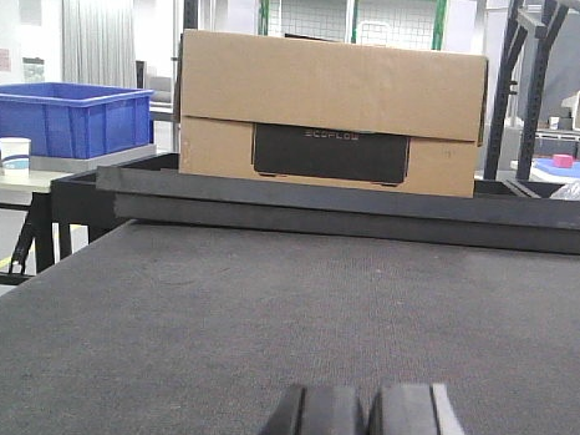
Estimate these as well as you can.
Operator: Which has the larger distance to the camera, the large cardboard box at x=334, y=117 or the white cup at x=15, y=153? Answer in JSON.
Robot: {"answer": "white cup"}
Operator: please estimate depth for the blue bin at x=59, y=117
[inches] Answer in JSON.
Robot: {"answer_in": 56.6}
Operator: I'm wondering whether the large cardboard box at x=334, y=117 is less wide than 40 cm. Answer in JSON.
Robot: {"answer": true}
